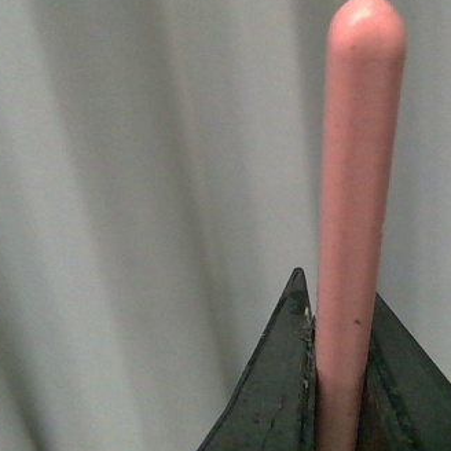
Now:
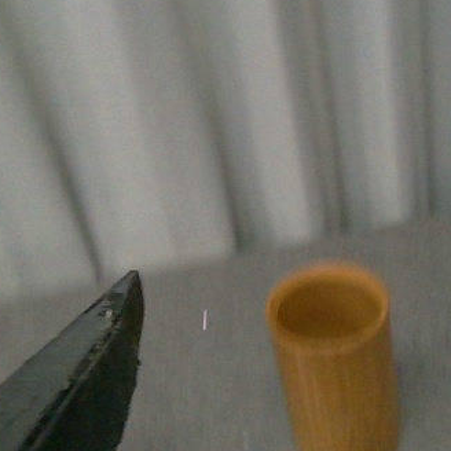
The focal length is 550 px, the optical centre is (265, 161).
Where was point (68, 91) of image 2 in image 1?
[31, 315]
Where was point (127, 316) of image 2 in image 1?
on the gripper
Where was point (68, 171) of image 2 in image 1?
[28, 399]
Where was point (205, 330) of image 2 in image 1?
out of view
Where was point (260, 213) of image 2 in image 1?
hidden
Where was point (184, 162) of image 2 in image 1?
[180, 409]
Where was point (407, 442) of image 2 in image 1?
out of view
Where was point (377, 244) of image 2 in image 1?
out of view
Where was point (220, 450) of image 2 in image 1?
out of view
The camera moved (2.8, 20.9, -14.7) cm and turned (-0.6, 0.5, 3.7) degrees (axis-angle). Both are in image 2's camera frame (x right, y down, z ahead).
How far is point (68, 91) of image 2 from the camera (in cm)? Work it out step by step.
In image 1: (31, 315)
Lens distortion: small
With the camera's turn undone = (31, 315) rotated by (0.6, -0.5, -3.7) degrees = (36, 324)
Disparity in y = 324 - 91 = 233 px
Pixels from centre = 324 - 161 = 163 px
Depth = (focal length * move down - pixels from centre * move ahead) / disparity = (550 * 20.9 - 163 * (-14.7)) / 233 = (11495 - (-2396.1)) / 233 = 13891.1 / 233 = 59.6 cm
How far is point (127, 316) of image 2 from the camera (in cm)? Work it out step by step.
In image 1: it moves with the camera, so can't triangulate
Depth by eye: about 8.8 cm
